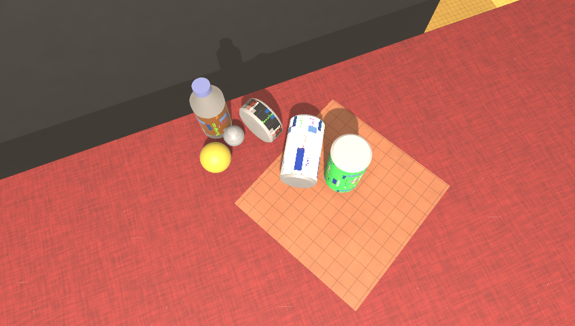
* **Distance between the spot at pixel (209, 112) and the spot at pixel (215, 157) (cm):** 8.1 centimetres
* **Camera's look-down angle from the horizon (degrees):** 70°
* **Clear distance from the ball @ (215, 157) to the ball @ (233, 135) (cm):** 0.9 centimetres
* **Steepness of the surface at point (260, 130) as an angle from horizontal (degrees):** 89°
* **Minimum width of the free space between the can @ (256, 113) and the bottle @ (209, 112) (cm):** 2.0 centimetres
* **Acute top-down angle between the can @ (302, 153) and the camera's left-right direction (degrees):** 81°
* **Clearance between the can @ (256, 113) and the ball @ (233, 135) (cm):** 1.3 centimetres
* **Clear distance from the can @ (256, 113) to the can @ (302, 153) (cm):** 1.0 centimetres
